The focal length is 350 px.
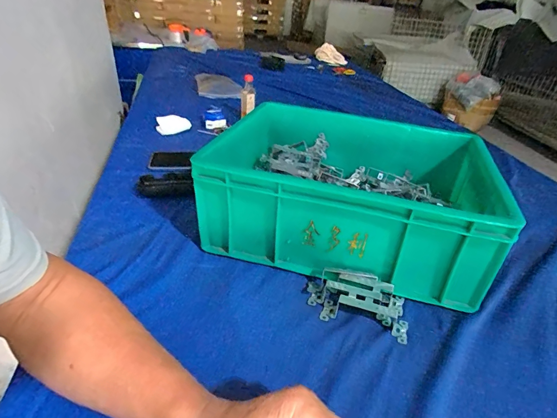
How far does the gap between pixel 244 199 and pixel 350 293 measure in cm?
17.7

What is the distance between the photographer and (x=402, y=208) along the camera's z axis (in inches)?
15.47

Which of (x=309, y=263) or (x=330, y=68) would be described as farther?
(x=330, y=68)

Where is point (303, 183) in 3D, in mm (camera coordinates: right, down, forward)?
(31, -30, 416)

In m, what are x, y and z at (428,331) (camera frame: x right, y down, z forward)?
(0.184, 0.150, 0.420)

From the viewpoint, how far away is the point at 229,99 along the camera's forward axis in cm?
112.9

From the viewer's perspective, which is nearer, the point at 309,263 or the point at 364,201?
the point at 364,201

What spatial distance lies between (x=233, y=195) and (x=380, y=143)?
32.3cm

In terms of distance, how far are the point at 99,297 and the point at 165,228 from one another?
223 mm

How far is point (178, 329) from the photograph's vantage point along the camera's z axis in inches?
18.53

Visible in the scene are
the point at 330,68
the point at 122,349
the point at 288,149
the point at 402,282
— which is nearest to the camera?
the point at 122,349

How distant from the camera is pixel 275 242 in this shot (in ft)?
1.583

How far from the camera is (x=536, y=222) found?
0.624 meters

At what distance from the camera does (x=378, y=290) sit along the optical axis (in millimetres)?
436

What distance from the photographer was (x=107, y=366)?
12.57 inches

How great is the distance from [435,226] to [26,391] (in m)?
0.438

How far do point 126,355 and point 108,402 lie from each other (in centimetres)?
3.8

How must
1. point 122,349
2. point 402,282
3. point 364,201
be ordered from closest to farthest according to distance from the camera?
1. point 122,349
2. point 364,201
3. point 402,282

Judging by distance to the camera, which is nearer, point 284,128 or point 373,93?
point 284,128

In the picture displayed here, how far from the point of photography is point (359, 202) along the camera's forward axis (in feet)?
1.343

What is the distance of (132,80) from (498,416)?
5.750 ft

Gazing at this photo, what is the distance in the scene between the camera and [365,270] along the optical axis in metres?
0.466

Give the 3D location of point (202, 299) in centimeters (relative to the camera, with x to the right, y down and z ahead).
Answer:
(-10.1, 12.3, 49.0)
